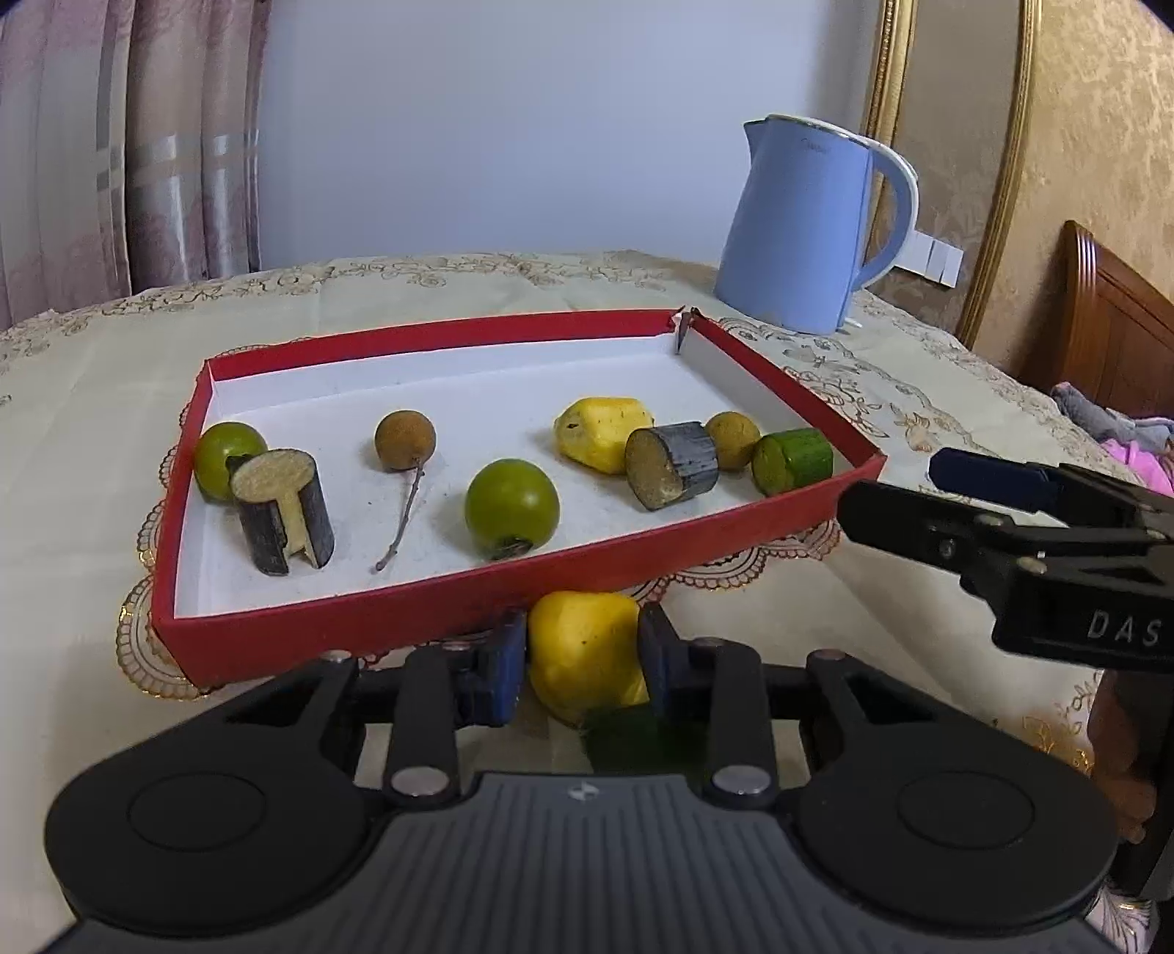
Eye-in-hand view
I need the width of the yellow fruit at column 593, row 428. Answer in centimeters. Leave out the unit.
3.1
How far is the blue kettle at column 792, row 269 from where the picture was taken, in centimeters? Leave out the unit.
50.7
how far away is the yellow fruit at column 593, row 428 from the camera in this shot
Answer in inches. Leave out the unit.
9.7
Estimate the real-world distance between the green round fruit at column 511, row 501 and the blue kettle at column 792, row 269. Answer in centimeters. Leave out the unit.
46.2
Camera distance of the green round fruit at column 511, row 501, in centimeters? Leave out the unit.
18.9
